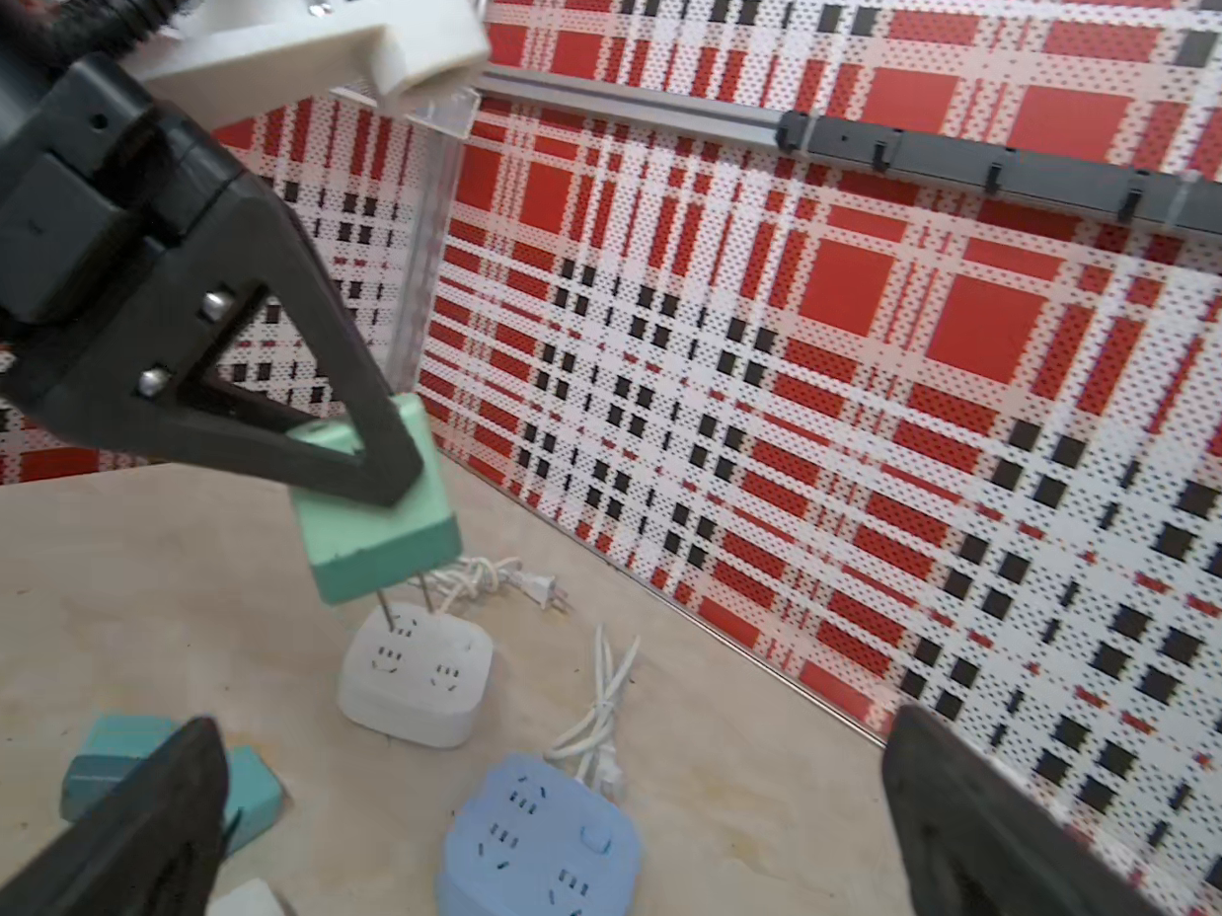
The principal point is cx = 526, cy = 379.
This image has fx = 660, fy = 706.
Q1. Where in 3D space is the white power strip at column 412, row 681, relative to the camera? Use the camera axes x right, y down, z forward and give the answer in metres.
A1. (-0.090, 0.193, 0.449)

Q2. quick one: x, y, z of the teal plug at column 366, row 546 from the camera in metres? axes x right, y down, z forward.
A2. (-0.048, 0.042, 0.178)

